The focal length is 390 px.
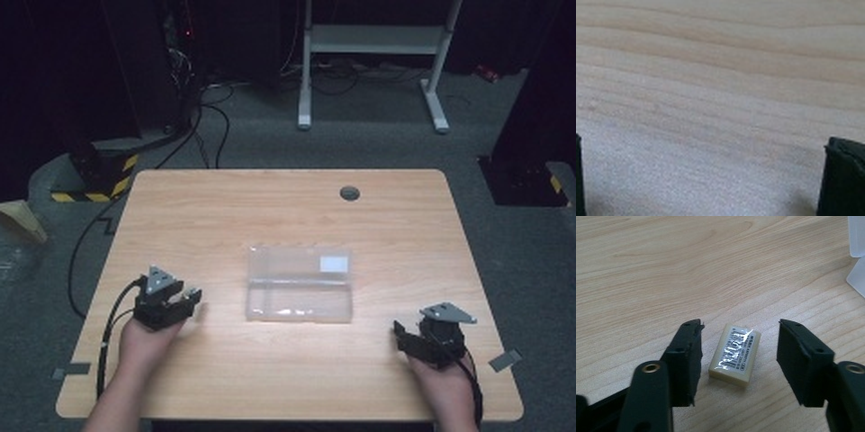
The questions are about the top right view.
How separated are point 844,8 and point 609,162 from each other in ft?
0.342

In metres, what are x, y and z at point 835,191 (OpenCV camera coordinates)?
(0.025, 0.018, 0.088)

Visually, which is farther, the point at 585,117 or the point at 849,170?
the point at 585,117

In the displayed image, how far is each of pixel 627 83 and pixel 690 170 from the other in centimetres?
3.7

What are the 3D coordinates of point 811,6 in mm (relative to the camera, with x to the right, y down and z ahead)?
(33, -37, 156)

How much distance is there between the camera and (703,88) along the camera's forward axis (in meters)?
0.128

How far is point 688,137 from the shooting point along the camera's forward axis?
117 millimetres

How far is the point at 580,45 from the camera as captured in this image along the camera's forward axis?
13.3 cm

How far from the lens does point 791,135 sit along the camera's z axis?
0.399ft

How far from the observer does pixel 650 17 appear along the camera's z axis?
5.68 inches

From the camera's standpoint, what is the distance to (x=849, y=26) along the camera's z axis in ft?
0.498

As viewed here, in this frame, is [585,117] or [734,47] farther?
[734,47]

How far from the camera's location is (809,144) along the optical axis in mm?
121

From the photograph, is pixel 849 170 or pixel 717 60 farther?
pixel 717 60

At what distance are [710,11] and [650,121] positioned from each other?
5.2 cm

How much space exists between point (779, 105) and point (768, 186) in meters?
0.029

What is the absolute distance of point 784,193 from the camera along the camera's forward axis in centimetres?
11.0

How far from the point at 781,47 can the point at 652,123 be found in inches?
2.11

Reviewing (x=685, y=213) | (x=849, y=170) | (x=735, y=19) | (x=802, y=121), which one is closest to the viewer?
(x=849, y=170)

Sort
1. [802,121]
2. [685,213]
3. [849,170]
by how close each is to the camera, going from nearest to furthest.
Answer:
[849,170] < [685,213] < [802,121]

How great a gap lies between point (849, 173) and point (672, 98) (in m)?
0.061

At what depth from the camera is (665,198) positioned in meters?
0.105

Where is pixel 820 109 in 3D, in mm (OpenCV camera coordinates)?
(31, 1, 129)
